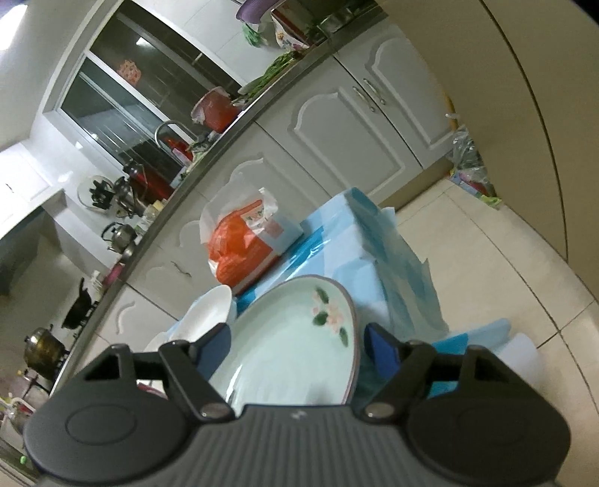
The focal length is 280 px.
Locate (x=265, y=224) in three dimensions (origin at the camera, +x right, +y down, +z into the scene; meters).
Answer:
(-0.039, -0.045, 0.321)

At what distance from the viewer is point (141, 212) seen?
1.46 metres

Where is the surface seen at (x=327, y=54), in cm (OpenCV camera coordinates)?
(9.7, -72.4, 77.3)

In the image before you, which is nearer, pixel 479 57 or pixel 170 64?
pixel 479 57

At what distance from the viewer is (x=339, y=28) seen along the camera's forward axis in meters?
0.71

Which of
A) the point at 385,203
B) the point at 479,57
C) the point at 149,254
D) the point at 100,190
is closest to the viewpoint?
the point at 479,57

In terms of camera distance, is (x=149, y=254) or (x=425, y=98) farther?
(x=149, y=254)

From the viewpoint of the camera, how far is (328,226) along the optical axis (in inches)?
11.99

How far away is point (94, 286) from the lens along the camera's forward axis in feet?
4.61

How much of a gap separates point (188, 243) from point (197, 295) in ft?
1.03

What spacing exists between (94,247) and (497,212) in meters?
2.15

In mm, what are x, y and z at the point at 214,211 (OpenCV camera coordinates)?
(-108, -66, 342)

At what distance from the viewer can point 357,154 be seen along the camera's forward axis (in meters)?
0.99

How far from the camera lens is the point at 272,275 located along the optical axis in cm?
32.0

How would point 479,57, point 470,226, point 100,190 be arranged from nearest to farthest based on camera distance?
point 479,57 → point 470,226 → point 100,190

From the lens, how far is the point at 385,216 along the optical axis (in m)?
0.38

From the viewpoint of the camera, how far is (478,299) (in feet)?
2.08

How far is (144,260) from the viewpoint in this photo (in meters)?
1.27

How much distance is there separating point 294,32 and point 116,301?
150.5 centimetres

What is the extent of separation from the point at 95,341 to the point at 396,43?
178.4 centimetres

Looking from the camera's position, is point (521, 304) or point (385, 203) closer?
point (521, 304)

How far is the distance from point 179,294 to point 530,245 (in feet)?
4.99

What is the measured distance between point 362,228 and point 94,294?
1.72 meters
